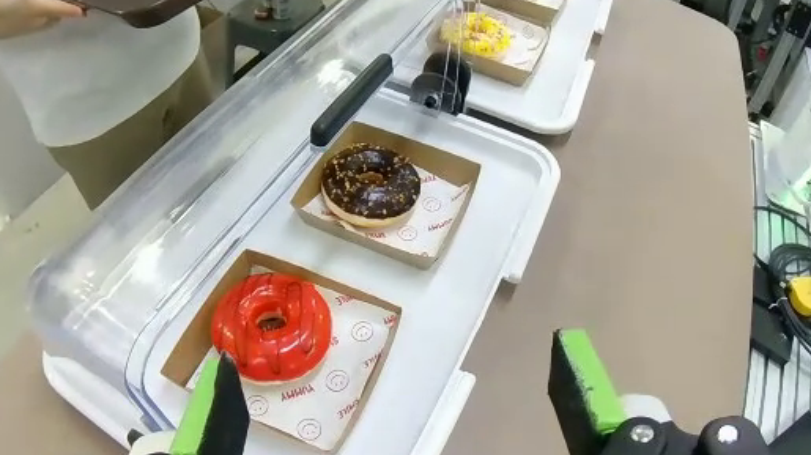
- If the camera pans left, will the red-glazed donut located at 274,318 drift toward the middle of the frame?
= yes
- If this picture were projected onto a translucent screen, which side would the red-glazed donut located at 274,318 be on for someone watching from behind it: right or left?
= right
